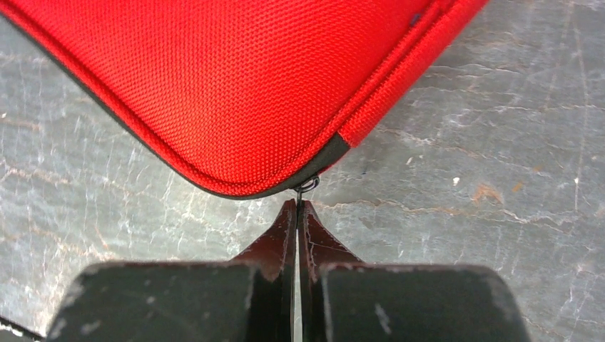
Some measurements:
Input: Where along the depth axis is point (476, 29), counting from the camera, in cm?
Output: 18.5 cm
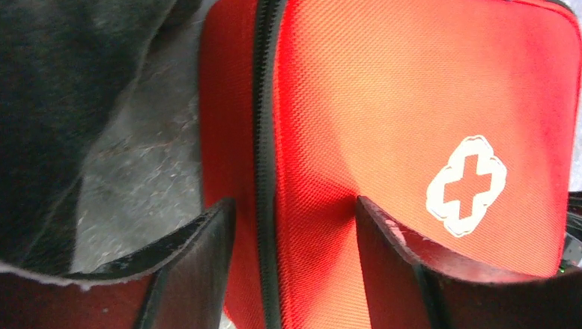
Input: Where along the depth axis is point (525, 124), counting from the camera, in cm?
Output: 19.8 cm
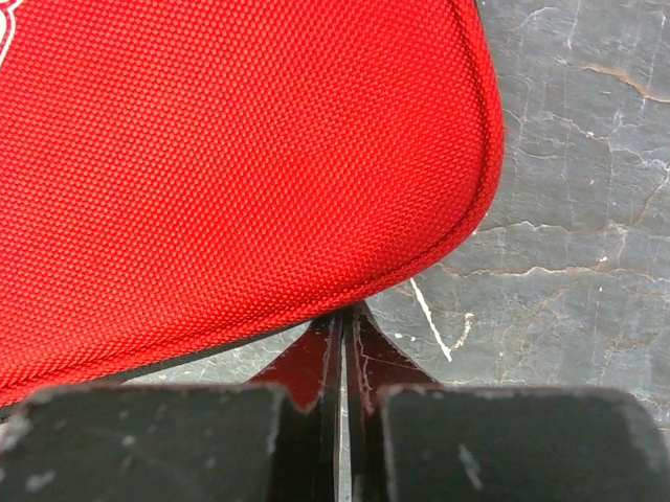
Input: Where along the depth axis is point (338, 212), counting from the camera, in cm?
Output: 12.1 cm
